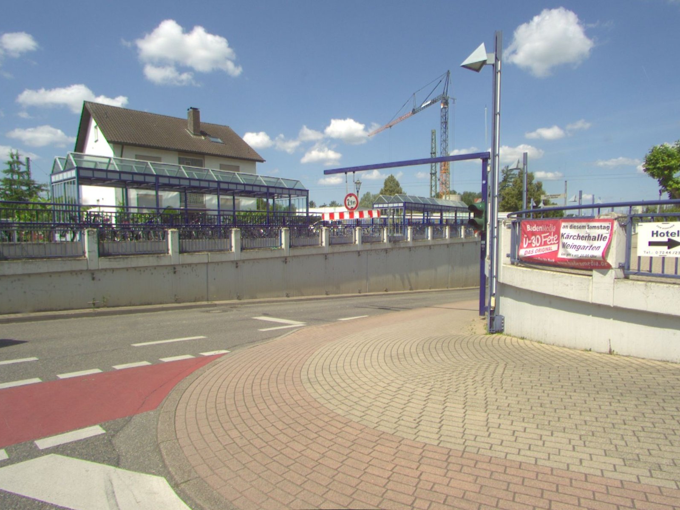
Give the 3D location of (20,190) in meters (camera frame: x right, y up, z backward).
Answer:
(-33.35, 6.45, -43.81)

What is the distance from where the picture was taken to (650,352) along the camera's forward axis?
16.8ft

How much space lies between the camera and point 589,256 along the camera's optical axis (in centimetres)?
565

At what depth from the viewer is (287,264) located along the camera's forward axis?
18382mm

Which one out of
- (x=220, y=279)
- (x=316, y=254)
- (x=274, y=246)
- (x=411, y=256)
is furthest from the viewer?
(x=411, y=256)

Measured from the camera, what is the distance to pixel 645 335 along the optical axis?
518 centimetres

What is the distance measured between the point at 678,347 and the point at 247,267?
14171 millimetres

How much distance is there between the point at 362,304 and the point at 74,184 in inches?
455

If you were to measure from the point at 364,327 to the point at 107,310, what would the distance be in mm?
7883

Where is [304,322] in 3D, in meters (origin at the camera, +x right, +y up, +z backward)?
(-1.00, -1.83, -11.65)

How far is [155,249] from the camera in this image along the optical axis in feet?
46.2

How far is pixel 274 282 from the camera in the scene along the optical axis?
1788cm

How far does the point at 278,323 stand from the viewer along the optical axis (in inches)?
451

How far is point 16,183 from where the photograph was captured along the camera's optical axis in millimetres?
45229

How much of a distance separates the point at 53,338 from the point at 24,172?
159ft

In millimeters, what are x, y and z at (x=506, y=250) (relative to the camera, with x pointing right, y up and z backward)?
(3173, 73, -7941)

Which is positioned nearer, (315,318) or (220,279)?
(315,318)

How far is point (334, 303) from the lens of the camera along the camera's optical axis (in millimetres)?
17902

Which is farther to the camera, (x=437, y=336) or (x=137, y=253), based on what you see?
(x=137, y=253)

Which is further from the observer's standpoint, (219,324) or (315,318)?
(315,318)

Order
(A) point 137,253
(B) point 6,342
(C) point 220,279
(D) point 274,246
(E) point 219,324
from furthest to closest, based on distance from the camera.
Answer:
1. (D) point 274,246
2. (C) point 220,279
3. (A) point 137,253
4. (E) point 219,324
5. (B) point 6,342

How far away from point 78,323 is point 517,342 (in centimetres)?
1025

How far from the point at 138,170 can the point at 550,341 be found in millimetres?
15212
